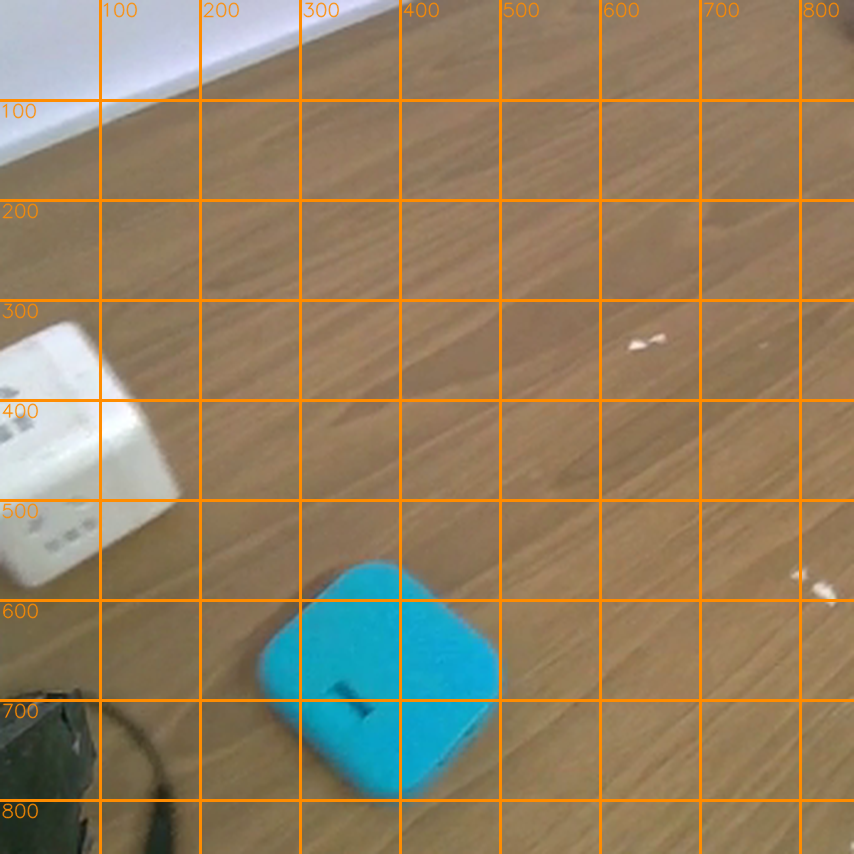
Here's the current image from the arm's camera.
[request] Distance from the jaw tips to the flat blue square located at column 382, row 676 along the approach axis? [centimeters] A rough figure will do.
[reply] About 16 centimeters
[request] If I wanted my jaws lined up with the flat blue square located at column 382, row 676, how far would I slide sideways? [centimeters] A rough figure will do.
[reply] 5 centimeters to the left
